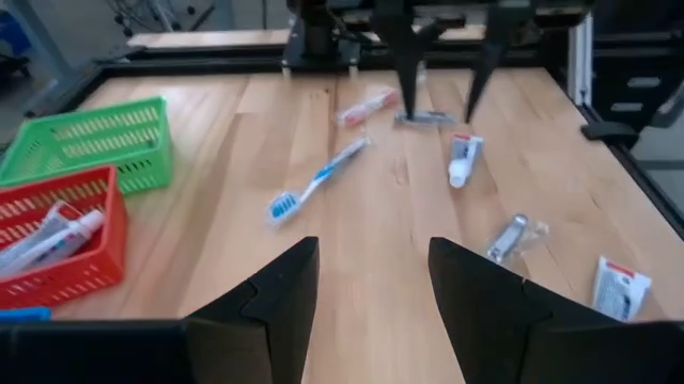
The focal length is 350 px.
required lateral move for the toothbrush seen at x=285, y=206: left
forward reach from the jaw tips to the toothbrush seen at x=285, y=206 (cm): 22.2
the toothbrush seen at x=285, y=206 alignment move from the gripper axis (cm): 6.9 to the left, then 7.2 down
